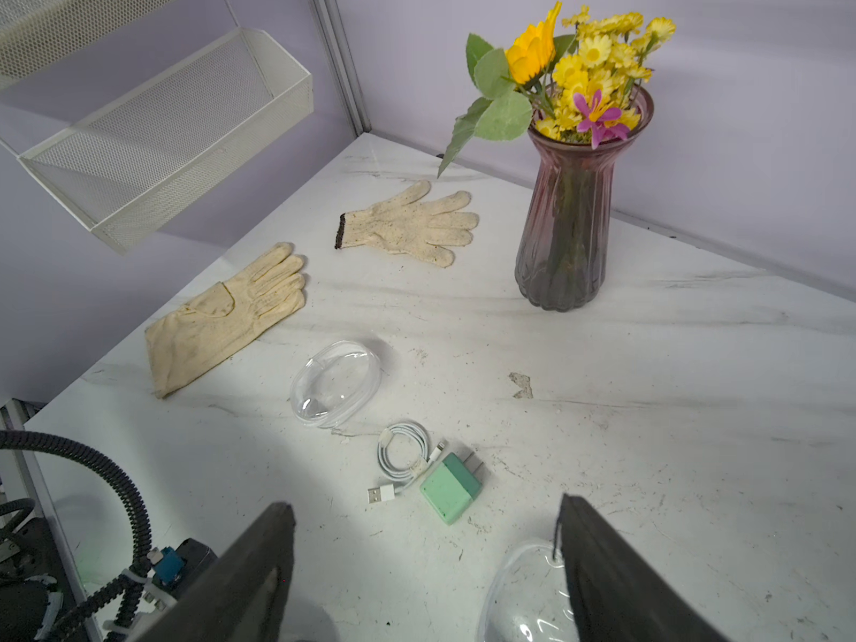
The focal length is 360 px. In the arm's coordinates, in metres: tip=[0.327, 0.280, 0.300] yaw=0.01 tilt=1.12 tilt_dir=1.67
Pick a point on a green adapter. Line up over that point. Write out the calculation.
Green adapter: at (451, 487)
Spot straight below the gripper: (476, 581)
Error right in the picture ≈ -0.016 m
Error up in the picture ≈ 0.065 m
Picture right, in the arm's axes = (cos(yaw), sin(yaw)) = (cos(0.01), sin(0.01)) = (1.000, 0.010)
Picture up, in the arm's axes = (-sin(yaw), cos(yaw)) = (-0.010, 1.000)
Move = error right * picture right + error up * picture up = -0.016 * (1.000, 0.010) + 0.065 * (-0.010, 1.000) = (-0.017, 0.065) m
New position = tip + move = (0.327, 0.280) + (-0.017, 0.065) = (0.310, 0.345) m
Length of the move = sqrt((-0.017)^2 + 0.065^2) = 0.067 m
Lined up to begin with (within 0.02 m)? 0.067 >= 0.02, so no
